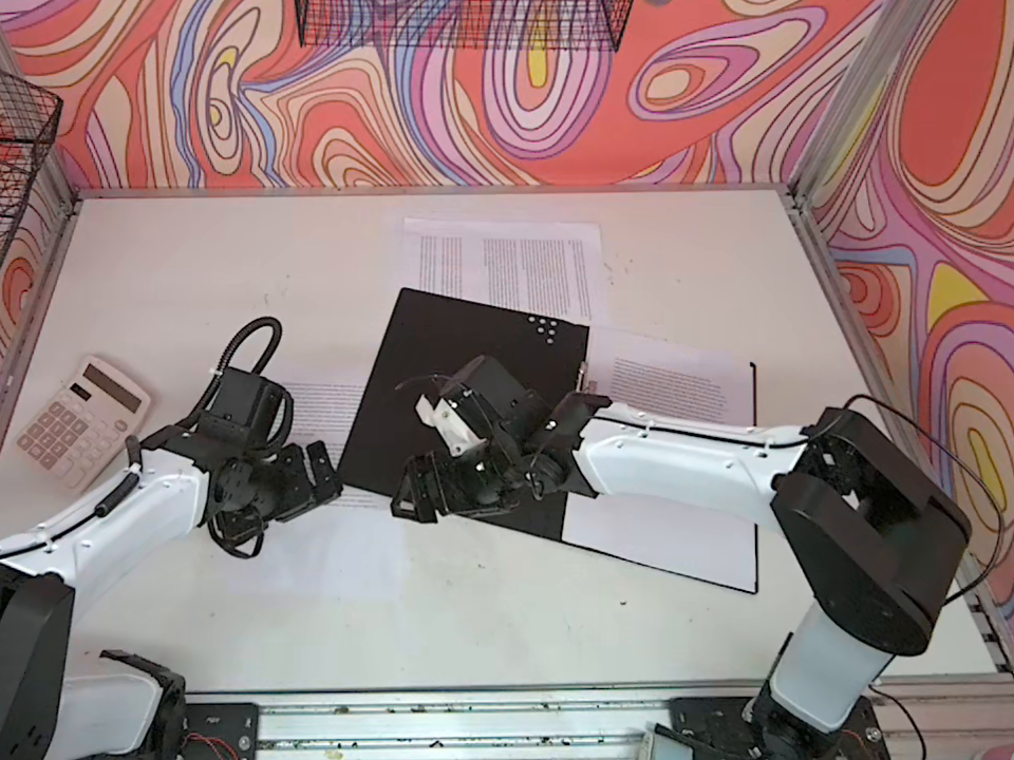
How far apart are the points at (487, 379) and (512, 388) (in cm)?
2.6
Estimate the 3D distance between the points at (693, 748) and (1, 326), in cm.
98.4
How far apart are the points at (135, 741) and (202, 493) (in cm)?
20.9
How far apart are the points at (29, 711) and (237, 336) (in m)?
0.372
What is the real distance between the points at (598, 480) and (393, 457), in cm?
36.5
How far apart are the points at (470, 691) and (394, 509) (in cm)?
19.4
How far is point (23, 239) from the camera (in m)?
1.150
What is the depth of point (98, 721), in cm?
56.6
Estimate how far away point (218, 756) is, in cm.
73.5
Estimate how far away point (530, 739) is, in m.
0.766
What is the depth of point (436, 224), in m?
1.208
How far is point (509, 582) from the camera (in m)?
0.861
